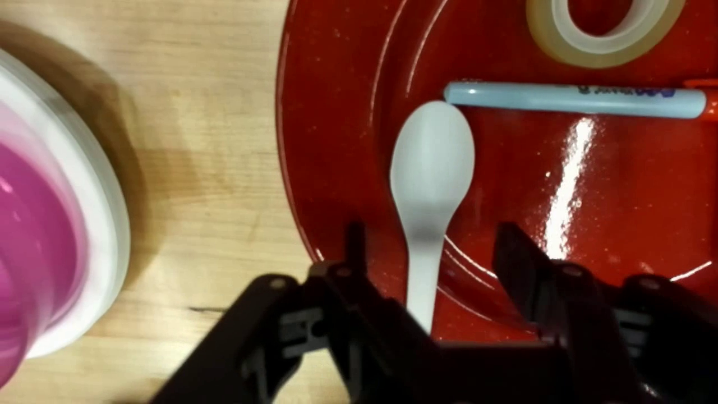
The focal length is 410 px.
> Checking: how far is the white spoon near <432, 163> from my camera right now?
6.3in.
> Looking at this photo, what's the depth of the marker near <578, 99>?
The camera is 5.9in from the marker near <578, 99>.
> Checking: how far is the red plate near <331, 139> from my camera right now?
Roughly 6.1in.
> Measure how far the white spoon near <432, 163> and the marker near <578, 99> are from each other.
About 2.2in.
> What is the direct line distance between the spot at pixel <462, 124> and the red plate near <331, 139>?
approx 2.0in
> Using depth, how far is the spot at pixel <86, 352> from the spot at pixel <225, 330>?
Estimated: 7.4in.
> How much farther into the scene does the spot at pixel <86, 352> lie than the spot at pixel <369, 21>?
Around 3.4in deeper.
